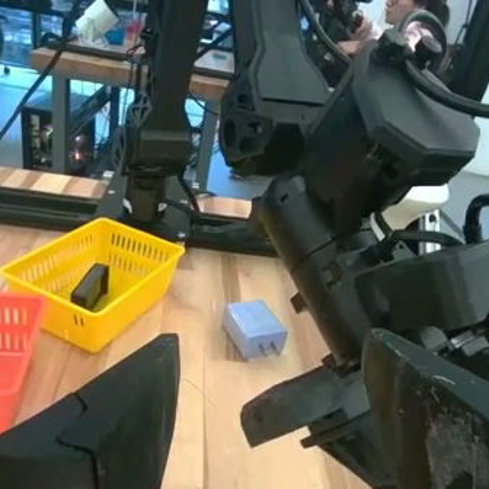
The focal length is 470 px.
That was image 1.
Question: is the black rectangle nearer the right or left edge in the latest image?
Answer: Left.

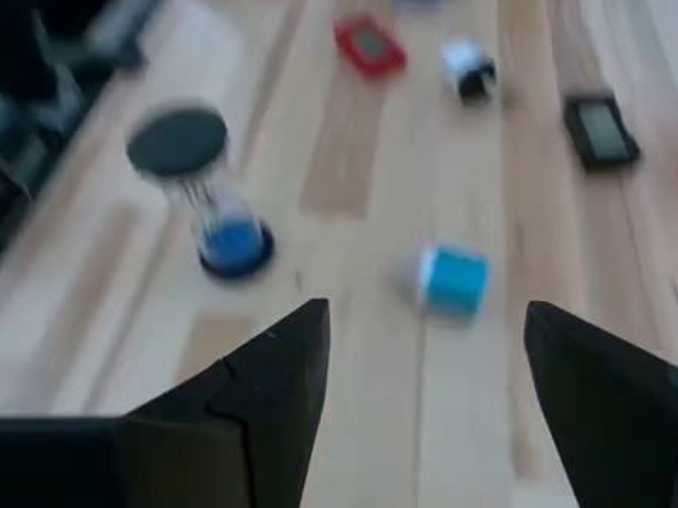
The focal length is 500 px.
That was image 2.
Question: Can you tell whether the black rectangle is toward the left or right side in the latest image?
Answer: Right.

